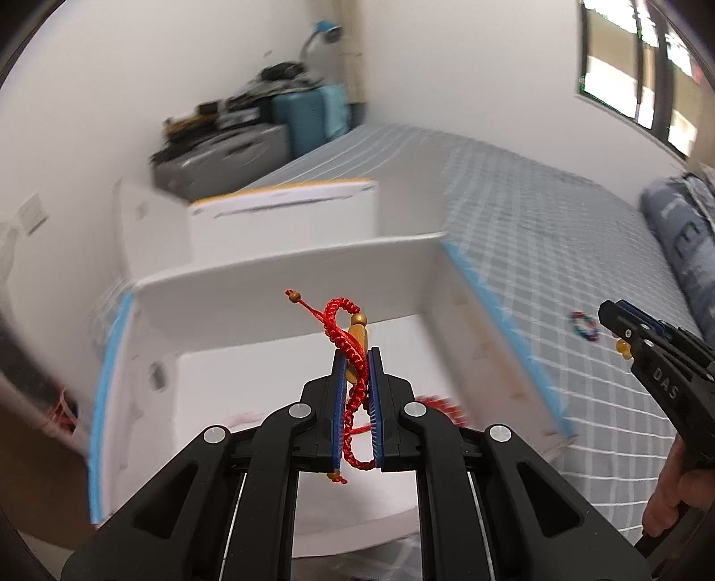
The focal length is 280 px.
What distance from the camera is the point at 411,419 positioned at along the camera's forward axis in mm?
70

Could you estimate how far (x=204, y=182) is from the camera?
633mm

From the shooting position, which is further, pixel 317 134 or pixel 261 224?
pixel 317 134

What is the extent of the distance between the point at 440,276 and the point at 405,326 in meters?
0.083

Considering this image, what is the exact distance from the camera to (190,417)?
240mm

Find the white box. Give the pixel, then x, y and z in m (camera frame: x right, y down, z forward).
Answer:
[286, 277], at (-0.067, -0.015, 0.261)

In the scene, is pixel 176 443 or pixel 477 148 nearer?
pixel 176 443

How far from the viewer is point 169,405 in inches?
9.22

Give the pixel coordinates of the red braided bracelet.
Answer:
(342, 335)

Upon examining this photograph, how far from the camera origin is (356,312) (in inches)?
5.37

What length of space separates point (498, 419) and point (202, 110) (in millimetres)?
1058

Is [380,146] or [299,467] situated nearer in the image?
[299,467]

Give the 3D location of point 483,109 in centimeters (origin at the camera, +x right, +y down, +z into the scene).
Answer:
(54.6, -78.8, 89.0)

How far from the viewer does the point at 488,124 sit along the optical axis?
92.2cm

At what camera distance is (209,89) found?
68.3cm

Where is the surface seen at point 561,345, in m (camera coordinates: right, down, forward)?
(0.303, 0.077, 0.316)

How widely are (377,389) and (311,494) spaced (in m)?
0.191

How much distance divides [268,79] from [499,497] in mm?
1214

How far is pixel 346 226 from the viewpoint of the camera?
47.6 cm
